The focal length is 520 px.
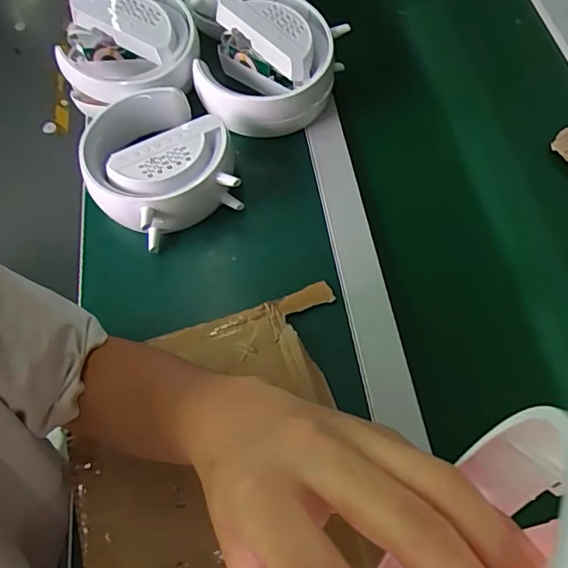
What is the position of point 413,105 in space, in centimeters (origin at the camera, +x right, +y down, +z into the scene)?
(17.1, -23.6, 69.1)

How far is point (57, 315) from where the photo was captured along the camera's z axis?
34.4cm

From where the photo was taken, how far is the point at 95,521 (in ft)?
1.303

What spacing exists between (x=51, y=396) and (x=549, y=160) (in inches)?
21.80

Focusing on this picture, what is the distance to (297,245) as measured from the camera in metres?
0.499

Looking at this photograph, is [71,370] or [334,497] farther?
[71,370]

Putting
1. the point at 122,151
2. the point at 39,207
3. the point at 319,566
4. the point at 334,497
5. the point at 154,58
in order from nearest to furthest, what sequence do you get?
the point at 319,566 < the point at 334,497 < the point at 122,151 < the point at 154,58 < the point at 39,207

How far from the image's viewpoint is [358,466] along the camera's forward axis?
0.170 meters

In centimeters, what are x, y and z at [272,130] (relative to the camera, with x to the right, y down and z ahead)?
(-1.2, -16.7, 57.0)

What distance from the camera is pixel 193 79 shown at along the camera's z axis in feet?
1.841

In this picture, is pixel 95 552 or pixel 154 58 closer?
pixel 95 552

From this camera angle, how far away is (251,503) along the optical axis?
0.536 ft

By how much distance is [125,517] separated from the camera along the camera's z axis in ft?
1.312

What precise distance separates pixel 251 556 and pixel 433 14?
0.932 m

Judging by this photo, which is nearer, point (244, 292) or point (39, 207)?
point (244, 292)

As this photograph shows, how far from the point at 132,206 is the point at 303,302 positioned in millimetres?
182

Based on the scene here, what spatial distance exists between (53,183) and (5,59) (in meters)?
0.438

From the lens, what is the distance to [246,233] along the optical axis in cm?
52.3

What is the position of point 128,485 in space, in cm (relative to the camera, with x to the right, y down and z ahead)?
(-12.3, 15.9, 41.3)

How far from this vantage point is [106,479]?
1.357ft

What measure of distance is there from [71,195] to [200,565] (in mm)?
1356

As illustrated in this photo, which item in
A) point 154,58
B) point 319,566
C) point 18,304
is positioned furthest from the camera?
point 154,58

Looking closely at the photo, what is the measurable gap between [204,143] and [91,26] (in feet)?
0.689
